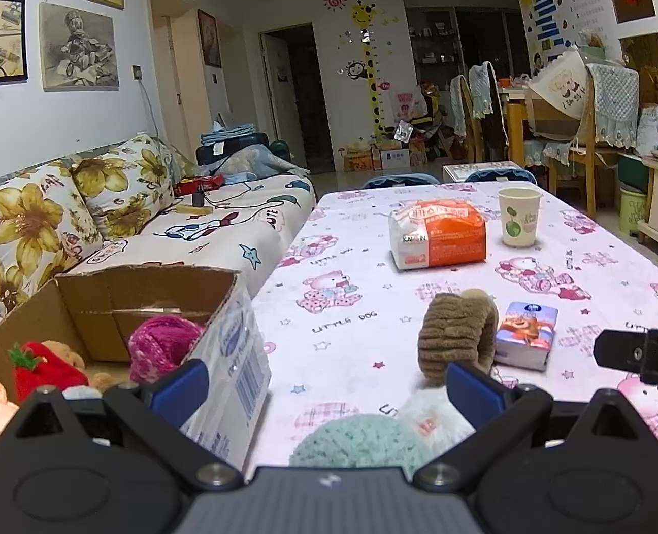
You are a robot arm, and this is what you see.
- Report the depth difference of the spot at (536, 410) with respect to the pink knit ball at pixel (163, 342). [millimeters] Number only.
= -110
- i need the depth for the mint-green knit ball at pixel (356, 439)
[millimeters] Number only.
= 144
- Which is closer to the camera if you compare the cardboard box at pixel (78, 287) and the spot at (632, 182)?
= cardboard box at pixel (78, 287)
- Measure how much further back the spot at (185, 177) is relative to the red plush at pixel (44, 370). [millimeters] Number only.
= 1474
